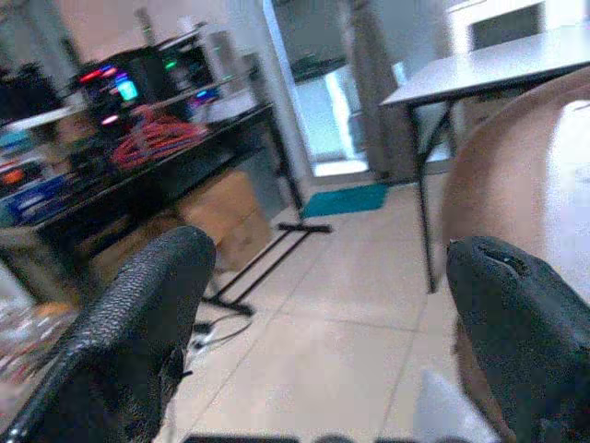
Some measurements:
1. What's the distance between pixel (194,230) and pixel (492,317)?
Options: 1 cm | 4 cm | 2 cm | 8 cm
8 cm
2. Could you check which is nearer to the camera, pixel (510,196) or pixel (504,272)?
Options: pixel (510,196) | pixel (504,272)
pixel (504,272)
3. Is pixel (512,329) or is pixel (525,165) the farther one from the camera?
Options: pixel (525,165) | pixel (512,329)
pixel (525,165)
4. I need to know: is pixel (492,317) nearer the camera than pixel (194,230) is?
Options: No | Yes
Yes
5. Compute the depth of pixel (493,390) in camera coordinates.
Options: 15 cm | 8 cm
8 cm
6. Could you work out the distance between pixel (504,272) and pixel (493,390)?
Options: 5 cm | 10 cm | 3 cm | 20 cm
3 cm
7. Estimate, in the real 3D scene, the distance from pixel (510,196) to pixel (512,329).
Options: 8 cm | 69 cm | 16 cm | 33 cm
69 cm
